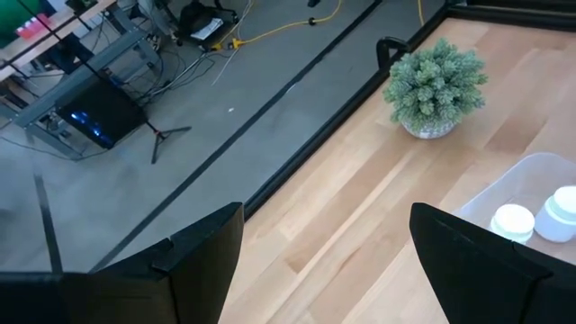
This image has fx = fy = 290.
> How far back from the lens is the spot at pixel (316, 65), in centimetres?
226.3 cm
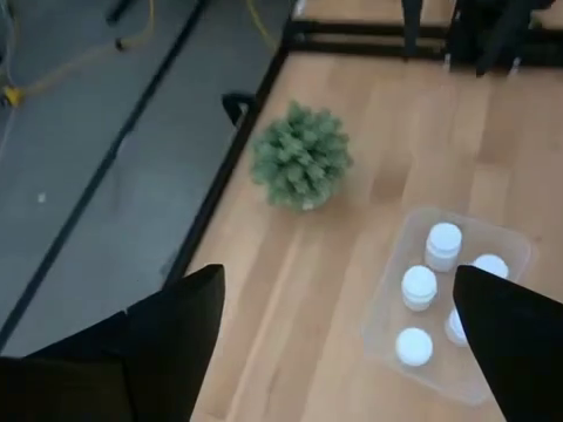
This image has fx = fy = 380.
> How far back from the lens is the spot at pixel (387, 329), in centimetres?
48.6 cm
